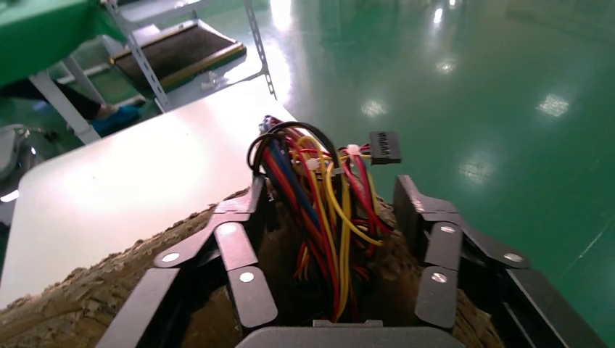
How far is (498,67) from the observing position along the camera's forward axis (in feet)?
6.118

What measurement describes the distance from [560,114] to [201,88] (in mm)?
1701

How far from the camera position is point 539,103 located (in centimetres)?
159.0

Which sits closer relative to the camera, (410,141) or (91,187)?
(91,187)

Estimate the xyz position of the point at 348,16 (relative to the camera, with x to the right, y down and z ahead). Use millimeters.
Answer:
(334, -1397, 2725)

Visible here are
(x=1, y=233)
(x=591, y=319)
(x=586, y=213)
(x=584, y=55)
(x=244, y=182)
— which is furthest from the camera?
(x=584, y=55)

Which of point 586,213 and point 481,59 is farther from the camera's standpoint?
point 481,59

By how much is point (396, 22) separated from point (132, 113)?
81.28 inches

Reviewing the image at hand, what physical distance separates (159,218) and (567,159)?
1.561 m

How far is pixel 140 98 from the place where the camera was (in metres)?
2.161

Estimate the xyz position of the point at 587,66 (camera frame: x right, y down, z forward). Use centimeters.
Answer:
(153.5, -61.7, 173.7)

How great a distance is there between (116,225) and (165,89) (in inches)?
40.16

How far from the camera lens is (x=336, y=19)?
106.66 inches

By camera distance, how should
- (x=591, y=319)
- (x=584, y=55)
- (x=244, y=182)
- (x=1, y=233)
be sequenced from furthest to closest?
(x=584, y=55) > (x=1, y=233) > (x=591, y=319) > (x=244, y=182)

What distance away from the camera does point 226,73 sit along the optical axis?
4.871 feet

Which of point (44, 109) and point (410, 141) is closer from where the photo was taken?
point (410, 141)

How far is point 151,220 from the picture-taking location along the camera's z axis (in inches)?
22.44

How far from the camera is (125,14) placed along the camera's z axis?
114.3 cm

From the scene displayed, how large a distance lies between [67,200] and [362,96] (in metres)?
1.564

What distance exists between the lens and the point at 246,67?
150.7 cm

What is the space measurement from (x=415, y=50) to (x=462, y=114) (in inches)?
29.69

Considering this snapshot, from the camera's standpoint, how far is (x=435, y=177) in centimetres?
136.3

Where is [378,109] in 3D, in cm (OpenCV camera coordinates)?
(38.2, -37.6, 175.0)
